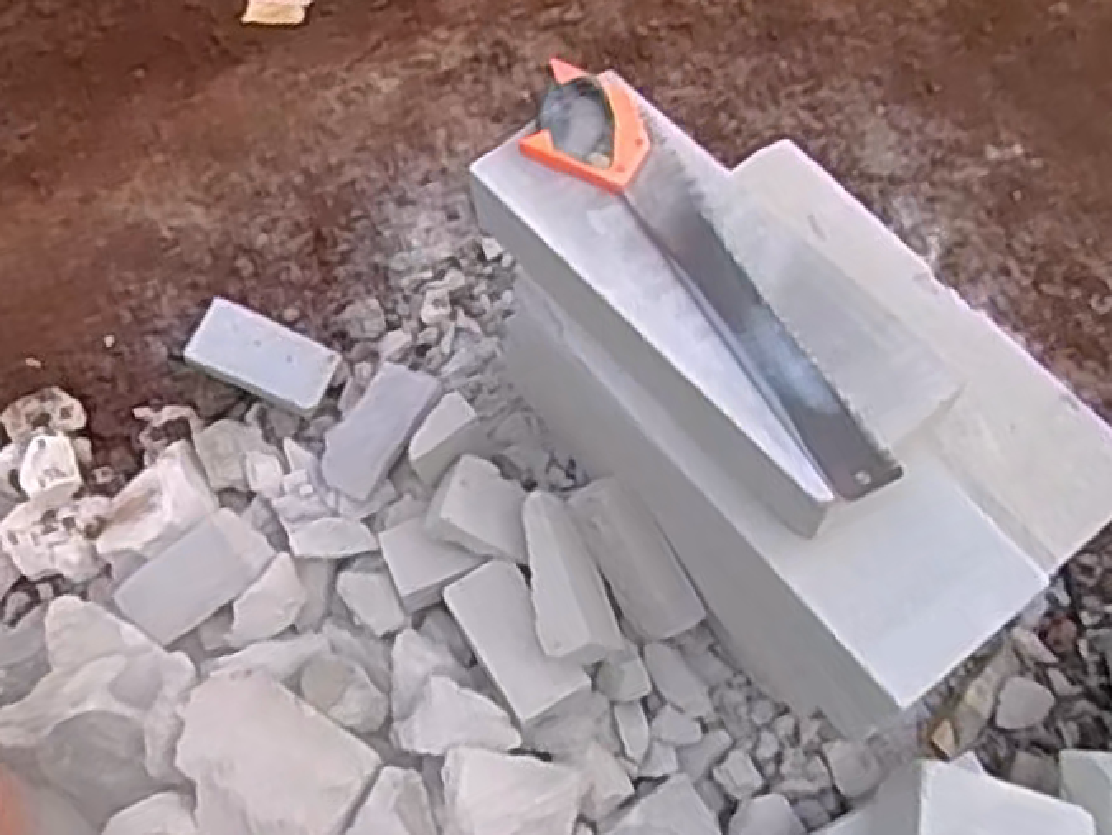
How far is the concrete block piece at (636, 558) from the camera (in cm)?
138.7
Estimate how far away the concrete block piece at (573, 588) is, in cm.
138.8
